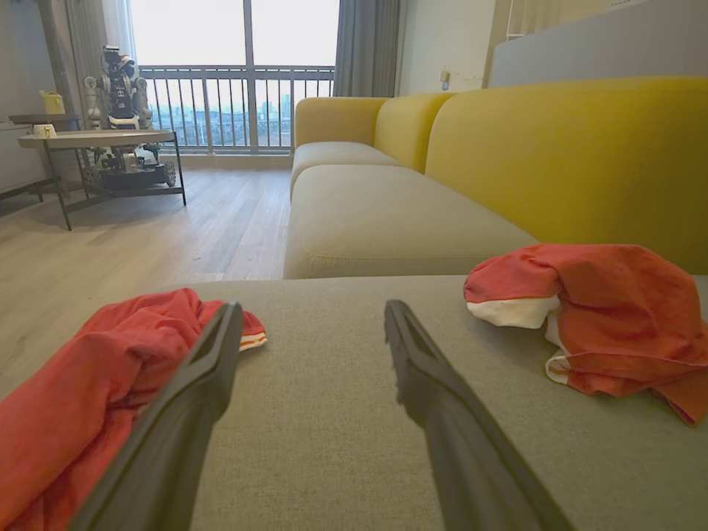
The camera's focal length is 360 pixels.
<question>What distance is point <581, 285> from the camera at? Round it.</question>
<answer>1 ft</answer>
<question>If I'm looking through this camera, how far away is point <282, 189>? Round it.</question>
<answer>9 ft</answer>
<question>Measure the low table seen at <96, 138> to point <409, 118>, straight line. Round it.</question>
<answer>5 ft</answer>
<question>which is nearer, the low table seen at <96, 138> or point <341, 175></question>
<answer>Point <341, 175></answer>
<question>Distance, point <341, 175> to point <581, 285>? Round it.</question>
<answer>4 ft</answer>
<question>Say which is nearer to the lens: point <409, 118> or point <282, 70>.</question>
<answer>Point <409, 118></answer>
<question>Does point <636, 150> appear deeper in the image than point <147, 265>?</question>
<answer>No</answer>
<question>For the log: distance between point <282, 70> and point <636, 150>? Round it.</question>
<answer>12 ft</answer>
